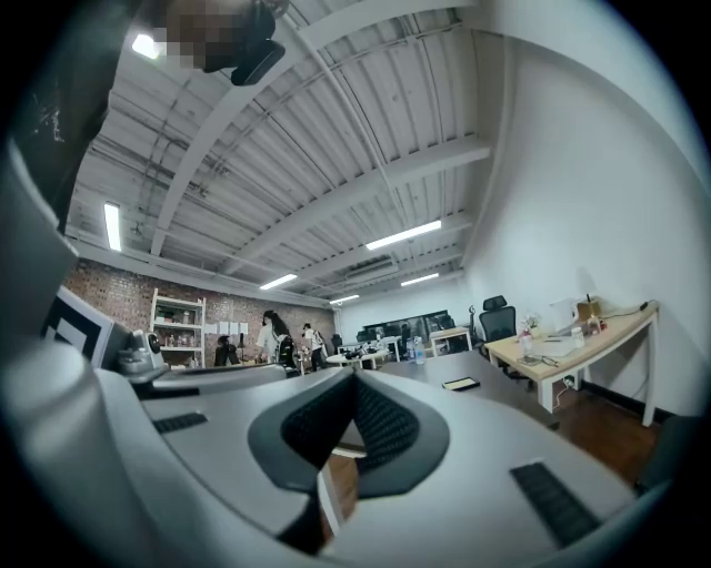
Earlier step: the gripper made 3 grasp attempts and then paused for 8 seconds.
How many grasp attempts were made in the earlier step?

3 attempts

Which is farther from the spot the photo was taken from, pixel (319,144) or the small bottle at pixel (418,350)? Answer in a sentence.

Of pixel (319,144) and the small bottle at pixel (418,350), the one farther from the camera is pixel (319,144).

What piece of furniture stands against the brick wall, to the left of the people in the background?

A white shelving unit

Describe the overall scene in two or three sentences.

A wide fisheye view shows a large workshop-like or office room with a white corrugated ceiling, strip lights and a brick wall on the left. Several desks, a shelving unit and an office chair are spread around, and a few people are in the background. A grey gripper with dark textured pads fills the foreground.

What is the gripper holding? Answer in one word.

Nothing

